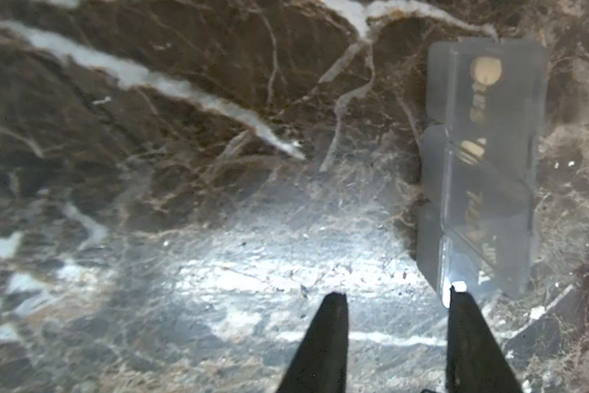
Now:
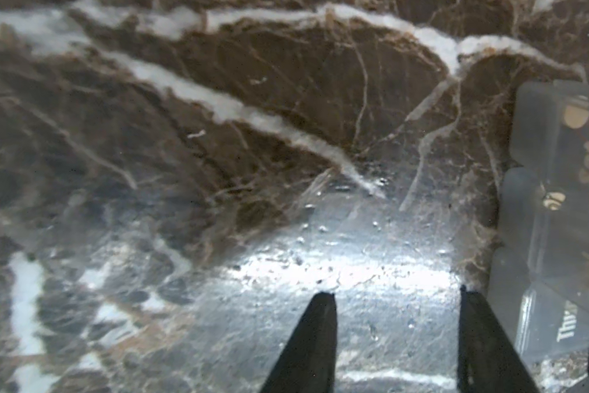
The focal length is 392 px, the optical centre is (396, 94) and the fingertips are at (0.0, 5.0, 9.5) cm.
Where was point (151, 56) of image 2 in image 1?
[47, 24]
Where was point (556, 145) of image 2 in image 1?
[469, 101]
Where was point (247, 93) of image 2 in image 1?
[151, 59]
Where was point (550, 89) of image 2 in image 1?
[456, 46]
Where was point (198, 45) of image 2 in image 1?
[96, 13]
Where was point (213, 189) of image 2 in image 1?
[124, 155]
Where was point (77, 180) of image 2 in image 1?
out of view
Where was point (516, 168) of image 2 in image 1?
[435, 126]
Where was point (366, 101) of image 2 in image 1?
[276, 64]
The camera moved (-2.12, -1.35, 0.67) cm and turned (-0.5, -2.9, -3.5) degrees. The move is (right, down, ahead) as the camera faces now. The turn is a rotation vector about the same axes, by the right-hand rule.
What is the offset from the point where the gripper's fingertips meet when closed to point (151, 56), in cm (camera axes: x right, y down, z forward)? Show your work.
Match in image 1: (47, 24)
Lens distortion: small
Corrected for the turn = (47, 24) rotated by (0.5, 2.9, 3.5) degrees = (85, 4)
Disparity in x = 85 − 151 = -66 px
Pixels from centre = 85 − 396 = -311 px
Depth = (focal length × move right − pixels from centre × move ahead) ÷ disparity = (392 × (-2.12) − (-311) × 0.67) ÷ (-66) = (-831.04 − (-208.37)) ÷ (-66) = -622.67 ÷ (-66) = 9.4 cm
Right of the camera = (x − centre x) × depth ÷ focal length = (151 − 396) × 9.4 ÷ 392 = -5.9 cm
Down from the camera = (y − centre y) × depth ÷ focal length = (56 − 94) × 9.4 ÷ 392 = -0.9 cm
Offset = (right, down, depth) − fingertips = (-5.9, -0.9, 9.4) − (0.0, 5.0, 9.5) = (-5.9, -5.9, -0.1) cm
Would closing now pinch that exact spot? no
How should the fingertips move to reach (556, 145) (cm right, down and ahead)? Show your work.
Match in image 1: (469, 101)
Lens distortion: small
Corrected for the turn = (469, 101) rotated by (0.5, 2.9, 3.5) degrees = (489, 103)
Disparity in x = 489 − 556 = -67 px
Pixels from centre = 489 − 396 = 93 px
Depth = (focal length × move right − pixels from centre × move ahead) ÷ disparity = (392 × (-2.12) − 93 × 0.67) ÷ (-67) = (-831.04 − 62.31) ÷ (-67) = -893.35 ÷ (-67) = 13.3 cm
Right of the camera = (x − centre x) × depth ÷ focal length = (556 − 396) × 13.3 ÷ 392 = 5.4 cm
Down from the camera = (y − centre y) × depth ÷ focal length = (145 − 94) × 13.3 ÷ 392 = 1.7 cm
Offset = (right, down, depth) − fingertips = (5.4, 1.7, 13.3) − (0.0, 5.0, 9.5) = (5.4, -3.3, 3.8) cm
Would closing now pinch that exact spot? no
